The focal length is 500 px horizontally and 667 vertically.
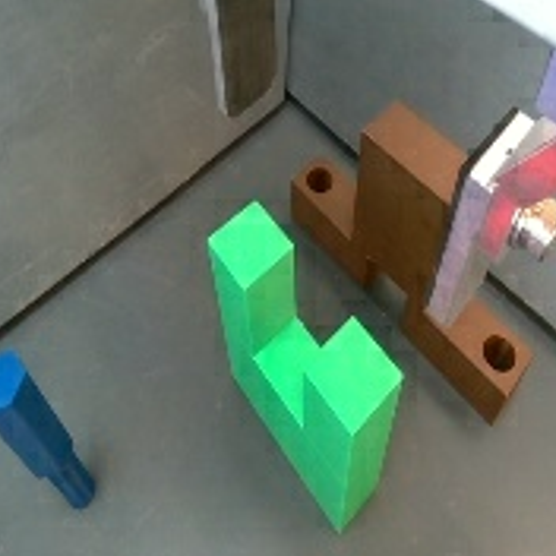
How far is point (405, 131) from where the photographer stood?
0.881 feet

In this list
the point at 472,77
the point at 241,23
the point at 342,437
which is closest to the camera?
the point at 241,23

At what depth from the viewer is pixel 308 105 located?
43.0cm

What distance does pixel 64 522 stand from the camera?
0.281 metres

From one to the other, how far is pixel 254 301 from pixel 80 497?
5.23 inches

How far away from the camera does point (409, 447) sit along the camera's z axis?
0.290 m

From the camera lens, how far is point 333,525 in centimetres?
27.2

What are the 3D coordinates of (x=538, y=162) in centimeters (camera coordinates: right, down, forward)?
(5.2, -1.7, 9.5)

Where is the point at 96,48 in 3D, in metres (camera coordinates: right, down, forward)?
(-0.127, -0.121, 0.354)

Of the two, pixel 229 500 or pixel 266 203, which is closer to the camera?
pixel 229 500

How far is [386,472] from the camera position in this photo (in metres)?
0.285

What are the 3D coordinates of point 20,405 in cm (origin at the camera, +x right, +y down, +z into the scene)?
(-10.6, 4.0, 21.0)

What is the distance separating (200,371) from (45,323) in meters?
0.112

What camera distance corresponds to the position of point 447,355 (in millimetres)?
297

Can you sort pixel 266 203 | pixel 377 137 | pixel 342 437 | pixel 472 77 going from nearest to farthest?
pixel 342 437 → pixel 377 137 → pixel 472 77 → pixel 266 203

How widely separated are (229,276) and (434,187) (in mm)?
109

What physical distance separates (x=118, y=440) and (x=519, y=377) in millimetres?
240

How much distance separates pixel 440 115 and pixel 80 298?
0.272 meters

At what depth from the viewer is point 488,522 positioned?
0.268 meters

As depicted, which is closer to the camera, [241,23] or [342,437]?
[241,23]

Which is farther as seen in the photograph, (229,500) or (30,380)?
(229,500)

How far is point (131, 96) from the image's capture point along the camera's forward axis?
0.368 metres

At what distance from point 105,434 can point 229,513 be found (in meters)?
0.085
